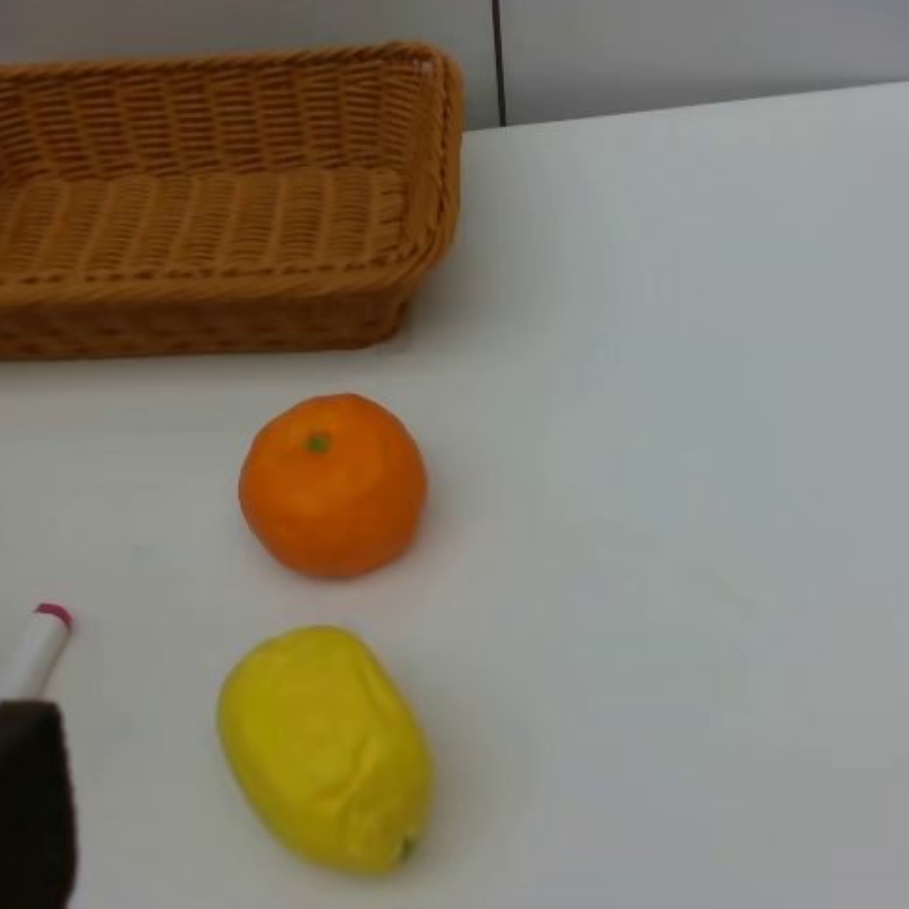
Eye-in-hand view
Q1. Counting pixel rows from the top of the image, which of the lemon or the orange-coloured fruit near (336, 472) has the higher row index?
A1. the lemon

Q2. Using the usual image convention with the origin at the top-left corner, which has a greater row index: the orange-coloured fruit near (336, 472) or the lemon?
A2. the lemon

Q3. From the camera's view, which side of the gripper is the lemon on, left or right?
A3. left

